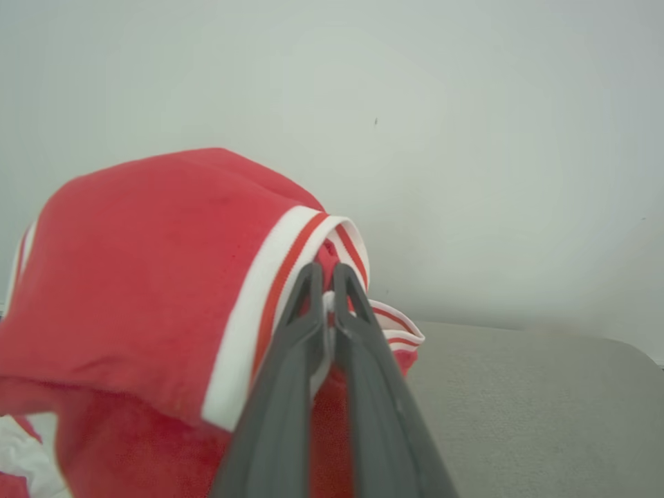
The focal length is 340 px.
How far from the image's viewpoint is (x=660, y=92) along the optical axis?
0.491 m

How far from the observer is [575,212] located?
624mm

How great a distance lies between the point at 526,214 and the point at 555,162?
9.7 centimetres

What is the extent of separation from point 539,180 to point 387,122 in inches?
11.61

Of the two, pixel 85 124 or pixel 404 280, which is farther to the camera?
pixel 404 280

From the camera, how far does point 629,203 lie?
0.599 metres

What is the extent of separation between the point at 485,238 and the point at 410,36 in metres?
0.380

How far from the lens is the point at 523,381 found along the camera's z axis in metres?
0.531

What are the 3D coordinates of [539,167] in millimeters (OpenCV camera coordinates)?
(338, -133, 555)

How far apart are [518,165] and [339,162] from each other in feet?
0.958

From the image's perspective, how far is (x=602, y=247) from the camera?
2.050 ft

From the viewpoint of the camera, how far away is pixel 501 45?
0.431 meters

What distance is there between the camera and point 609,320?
28.20 inches

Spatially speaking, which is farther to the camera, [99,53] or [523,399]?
[523,399]

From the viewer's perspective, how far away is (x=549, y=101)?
1.603 ft

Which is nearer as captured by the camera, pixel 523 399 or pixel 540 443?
pixel 540 443

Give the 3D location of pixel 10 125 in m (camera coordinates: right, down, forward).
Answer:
(-0.391, -0.152, 0.375)
